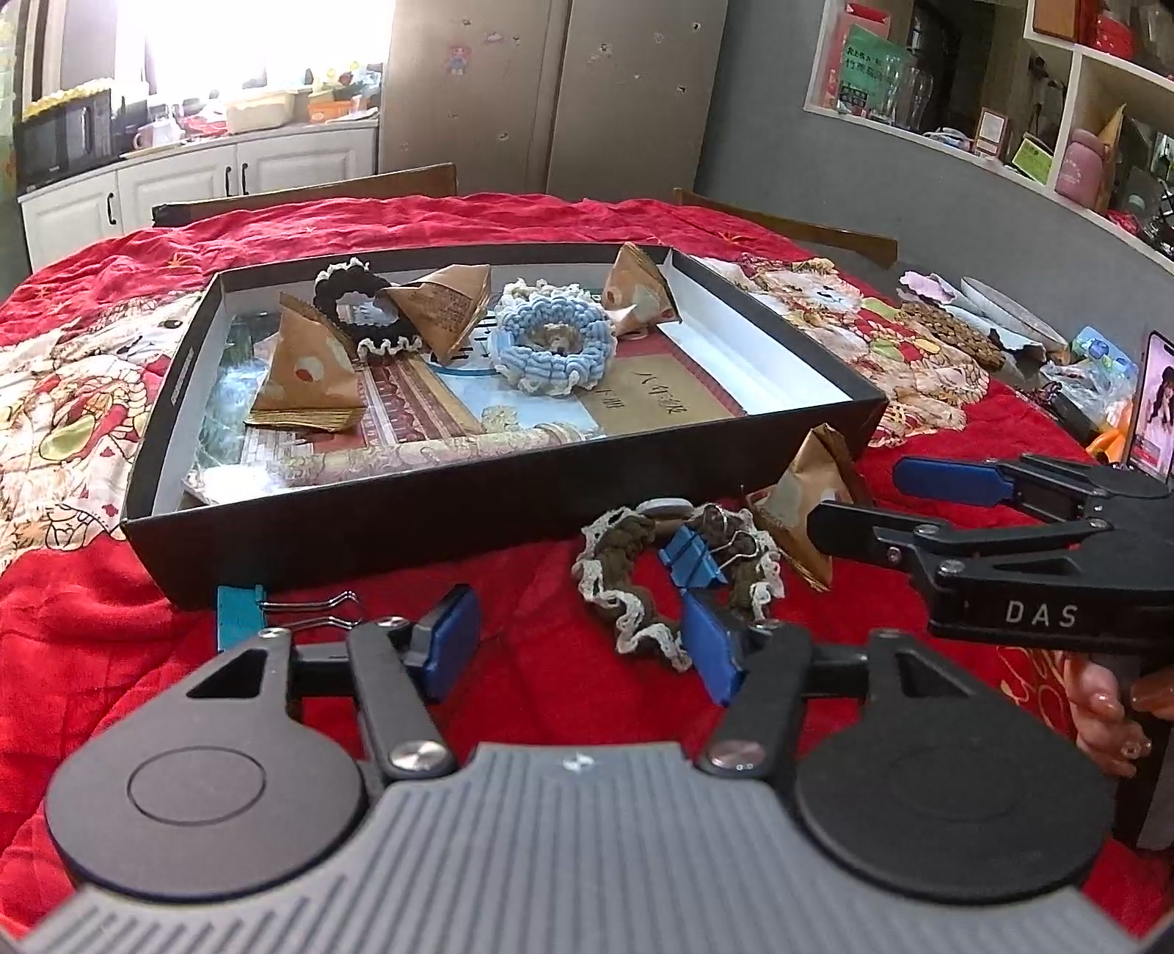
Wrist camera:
The physical width of the blue crocheted scrunchie comes out to 2.4 in.
A straight line from the blue crocheted scrunchie at pixel (552, 323) to the blue binder clip at pixel (687, 558) would be 6.0 in long.
From the lens, the blue crocheted scrunchie is about 11.1 in away.
The distance between the lens and the blue binder clip at pixel (687, 558) is 7.4 in.
